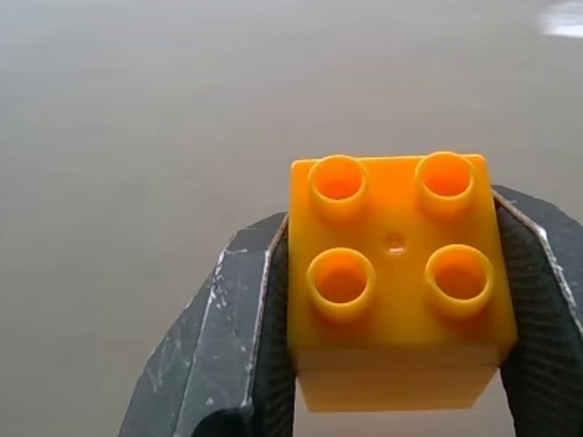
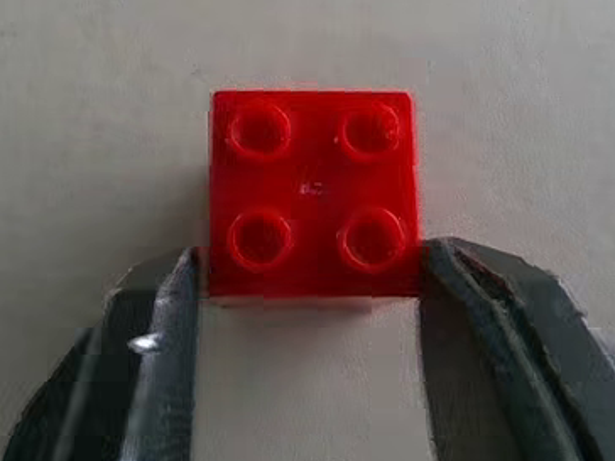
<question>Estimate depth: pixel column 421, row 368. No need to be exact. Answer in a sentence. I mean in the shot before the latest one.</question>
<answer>I'd estimate 0.08 m.</answer>
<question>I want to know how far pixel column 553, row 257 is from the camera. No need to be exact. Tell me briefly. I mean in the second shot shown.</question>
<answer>0.13 m or so.</answer>
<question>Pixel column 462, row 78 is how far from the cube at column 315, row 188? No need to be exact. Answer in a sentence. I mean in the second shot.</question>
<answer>They're about 0.06 m apart.</answer>
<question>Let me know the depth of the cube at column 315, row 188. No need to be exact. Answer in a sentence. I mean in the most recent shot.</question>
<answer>It's about 0.10 m away.</answer>
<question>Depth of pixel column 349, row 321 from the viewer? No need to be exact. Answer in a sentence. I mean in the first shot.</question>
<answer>It's roughly 0.08 m from the lens.</answer>
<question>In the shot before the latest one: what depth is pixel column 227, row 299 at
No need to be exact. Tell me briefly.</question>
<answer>0.07 m.</answer>
